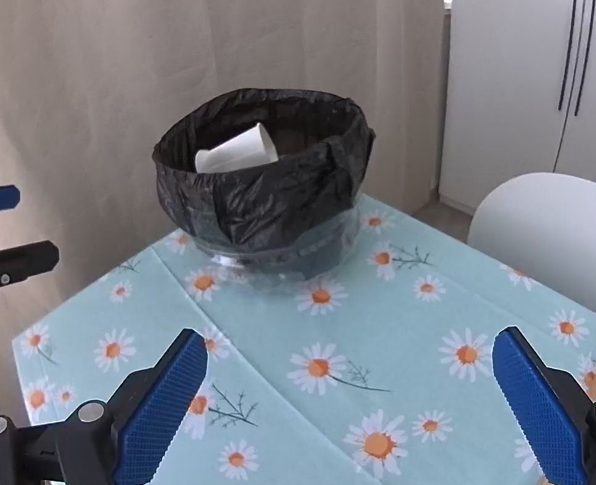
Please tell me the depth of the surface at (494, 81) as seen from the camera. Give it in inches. 46.0 inches
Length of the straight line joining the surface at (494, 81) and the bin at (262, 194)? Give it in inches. 48.9 inches
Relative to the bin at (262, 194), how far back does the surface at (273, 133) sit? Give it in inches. 8.3 inches
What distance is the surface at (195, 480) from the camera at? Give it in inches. 11.9 inches
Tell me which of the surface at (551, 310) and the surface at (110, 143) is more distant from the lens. the surface at (110, 143)
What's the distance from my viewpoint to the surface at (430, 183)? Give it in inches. 63.5 inches
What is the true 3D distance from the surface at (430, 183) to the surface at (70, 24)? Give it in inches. 59.2 inches
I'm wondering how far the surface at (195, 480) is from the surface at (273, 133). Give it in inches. 18.1 inches
